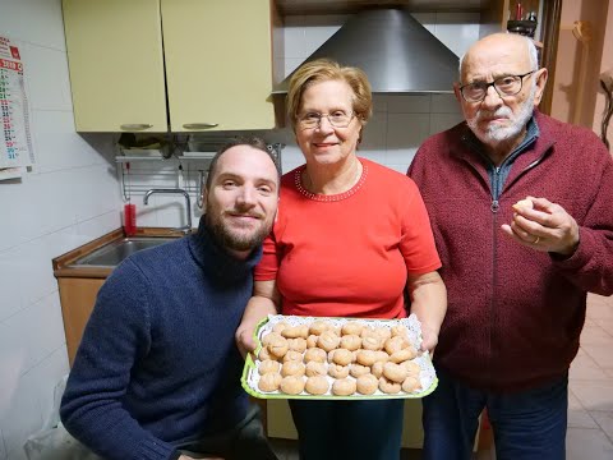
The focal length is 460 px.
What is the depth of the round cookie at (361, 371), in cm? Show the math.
Opposite edges: (349, 371), (370, 371)
Real size ≈ 5.0 cm
Apparent size = 370 - 349 = 21 px
Distance = focal length * real size / apparent size = 460 * 5.0 / 21 = 109.5 cm
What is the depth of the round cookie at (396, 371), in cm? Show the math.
Opposite edges: (382, 372), (407, 372)
Real size ≈ 5.6 cm
Apparent size = 407 - 382 = 25 px
Distance = focal length * real size / apparent size = 460 * 5.6 / 25 = 103.0 cm
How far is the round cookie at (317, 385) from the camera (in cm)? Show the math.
Opposite edges: (304, 385), (329, 385)
Real size ≈ 5.5 cm
Apparent size = 329 - 304 = 25 px
Distance = focal length * real size / apparent size = 460 * 5.5 / 25 = 101.2 cm
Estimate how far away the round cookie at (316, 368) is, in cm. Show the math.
Opposite edges: (305, 369), (327, 369)
Real size ≈ 5.2 cm
Apparent size = 327 - 305 = 22 px
Distance = focal length * real size / apparent size = 460 * 5.2 / 22 = 108.7 cm
